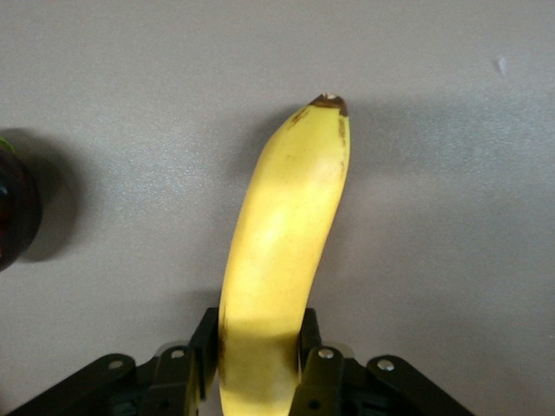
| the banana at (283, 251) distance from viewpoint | 5 inches. |
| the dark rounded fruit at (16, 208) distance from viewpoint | 5 inches. |
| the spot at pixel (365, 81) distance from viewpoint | 6 inches. |
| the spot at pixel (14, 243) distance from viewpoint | 5 inches. |
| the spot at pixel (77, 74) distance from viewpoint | 6 inches. |
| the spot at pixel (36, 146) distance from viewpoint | 6 inches. |
